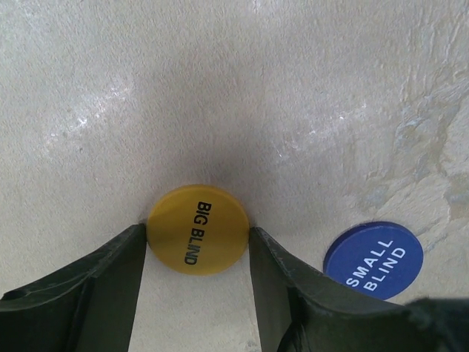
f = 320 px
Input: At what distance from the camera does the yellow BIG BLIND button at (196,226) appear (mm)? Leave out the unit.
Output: 143
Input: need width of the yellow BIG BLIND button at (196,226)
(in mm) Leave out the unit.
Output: 46
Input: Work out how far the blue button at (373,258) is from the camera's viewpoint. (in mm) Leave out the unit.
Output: 155
